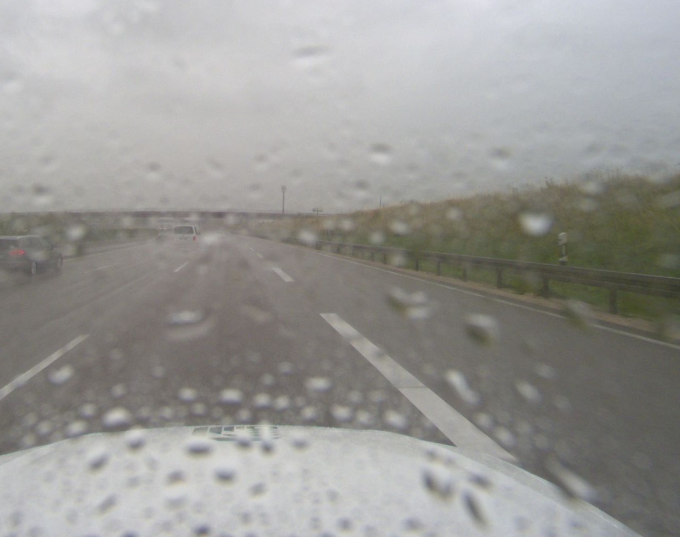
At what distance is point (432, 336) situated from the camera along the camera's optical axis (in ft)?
25.4

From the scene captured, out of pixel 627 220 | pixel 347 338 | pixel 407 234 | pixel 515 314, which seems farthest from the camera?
pixel 407 234

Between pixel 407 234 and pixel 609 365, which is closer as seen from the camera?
pixel 609 365

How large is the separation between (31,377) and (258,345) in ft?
9.21

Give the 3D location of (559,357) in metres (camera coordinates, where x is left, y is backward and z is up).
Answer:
(-2.37, -6.70, -0.96)

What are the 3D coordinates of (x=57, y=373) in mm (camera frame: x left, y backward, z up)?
(3039, -5216, -1143)

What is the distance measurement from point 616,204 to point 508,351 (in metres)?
15.1

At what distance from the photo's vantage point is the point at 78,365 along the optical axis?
5589 mm

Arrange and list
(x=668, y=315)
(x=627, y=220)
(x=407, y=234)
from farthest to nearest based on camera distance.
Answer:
(x=407, y=234) → (x=627, y=220) → (x=668, y=315)

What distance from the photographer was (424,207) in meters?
38.3

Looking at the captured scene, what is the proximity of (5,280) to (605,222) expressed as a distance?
19.0 metres

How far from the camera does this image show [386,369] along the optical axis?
609 centimetres

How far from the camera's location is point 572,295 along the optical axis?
13.7m

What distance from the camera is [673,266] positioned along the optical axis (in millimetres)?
14448

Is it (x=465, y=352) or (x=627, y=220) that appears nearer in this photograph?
(x=465, y=352)

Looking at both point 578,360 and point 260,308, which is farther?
point 260,308

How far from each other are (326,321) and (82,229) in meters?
33.3

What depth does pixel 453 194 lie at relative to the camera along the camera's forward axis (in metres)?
34.4

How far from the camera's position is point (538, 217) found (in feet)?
75.8

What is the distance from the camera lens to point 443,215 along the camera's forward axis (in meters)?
33.0

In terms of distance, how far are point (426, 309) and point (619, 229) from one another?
401 inches

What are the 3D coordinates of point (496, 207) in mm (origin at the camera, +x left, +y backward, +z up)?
(-7287, -27937, 3054)

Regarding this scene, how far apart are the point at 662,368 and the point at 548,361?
107 cm
